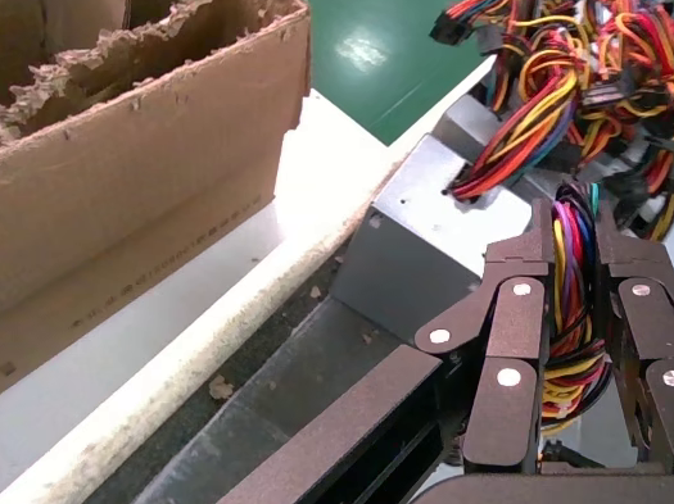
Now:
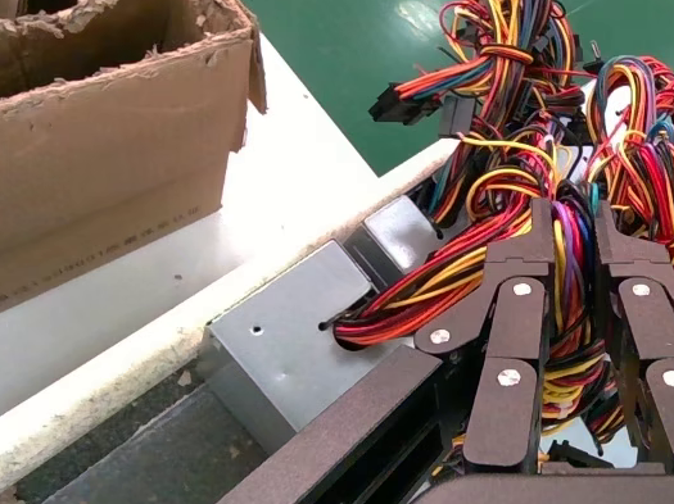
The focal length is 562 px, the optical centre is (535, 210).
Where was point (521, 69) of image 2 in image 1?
out of view
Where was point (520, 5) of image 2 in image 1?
out of view
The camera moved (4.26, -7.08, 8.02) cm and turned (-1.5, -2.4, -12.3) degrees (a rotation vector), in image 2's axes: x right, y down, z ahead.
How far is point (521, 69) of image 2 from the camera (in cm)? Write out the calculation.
Match in image 1: out of view, so can't triangulate
Depth by eye ≈ 24.3 cm
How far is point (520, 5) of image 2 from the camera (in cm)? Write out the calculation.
Match in image 1: out of view, so can't triangulate
Depth by eye ≈ 24.2 cm
